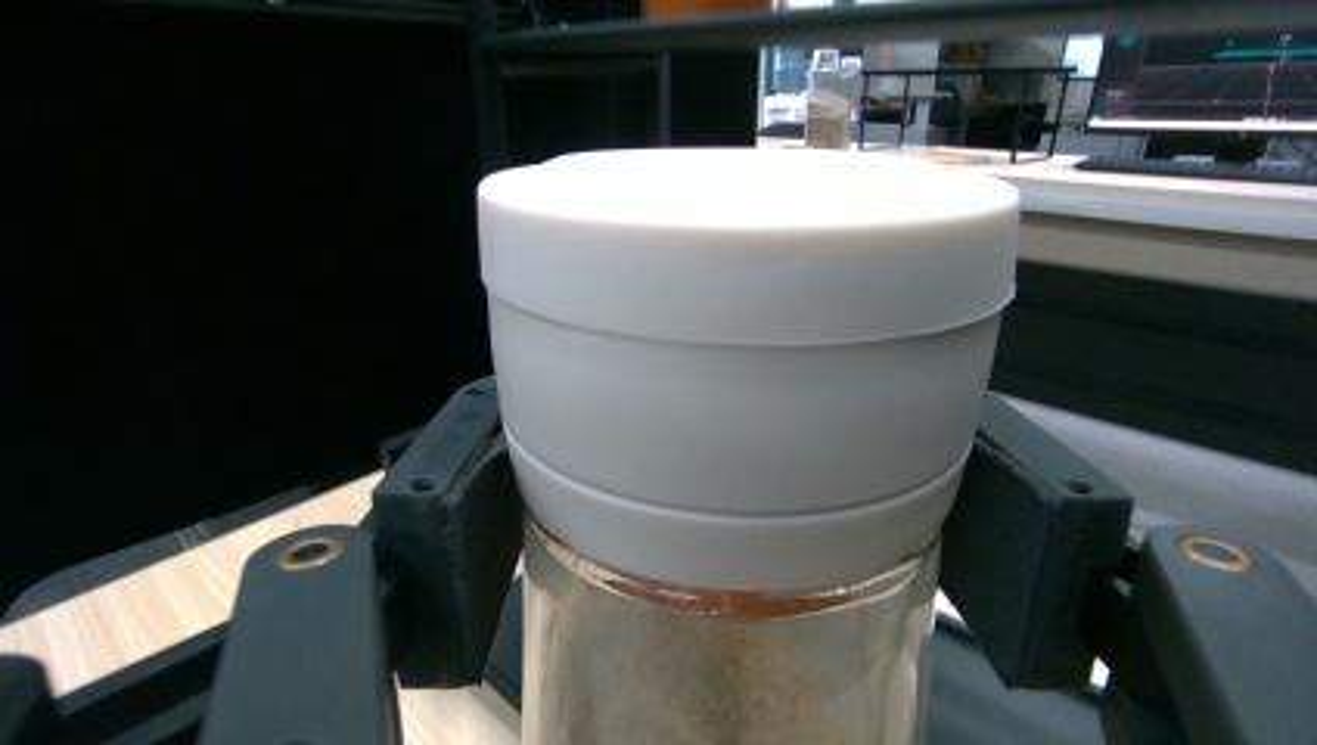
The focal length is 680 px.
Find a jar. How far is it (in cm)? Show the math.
Location: (731, 668)
Opposite edges: (509, 448), (969, 443)
Apparent size = sqrt((969 - 509)**2 + (448 - 443)**2) = 460 px
Real size ~ 5.0 cm
Depth = focal length * real size / apparent size = 680 * 5.0 / 460 = 7.4 cm
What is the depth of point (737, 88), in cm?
143.4
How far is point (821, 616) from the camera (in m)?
0.069
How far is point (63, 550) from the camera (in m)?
1.074
